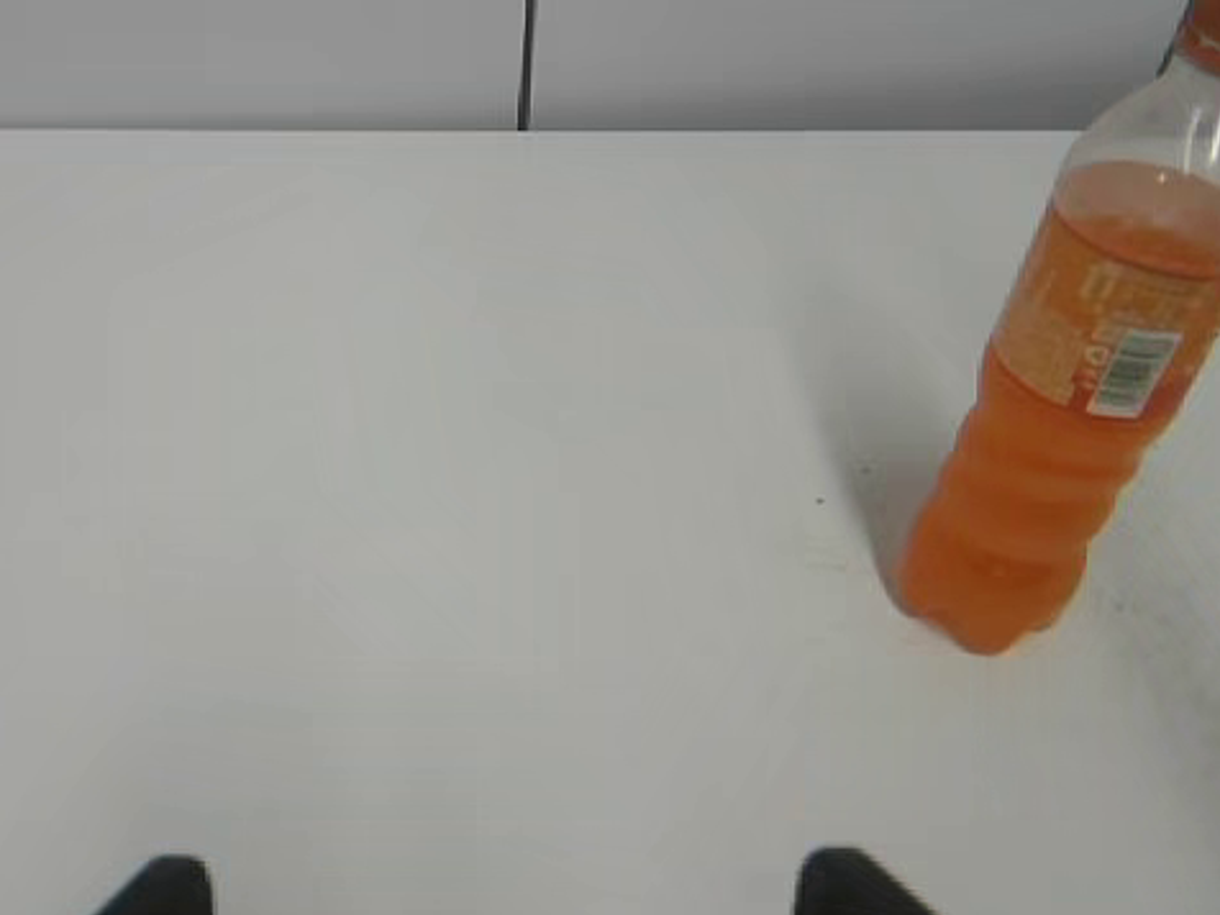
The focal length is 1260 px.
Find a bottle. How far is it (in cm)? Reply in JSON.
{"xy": [1064, 424], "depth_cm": 40.2}
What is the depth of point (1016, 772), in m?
0.42
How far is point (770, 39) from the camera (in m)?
0.69
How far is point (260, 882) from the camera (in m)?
0.39
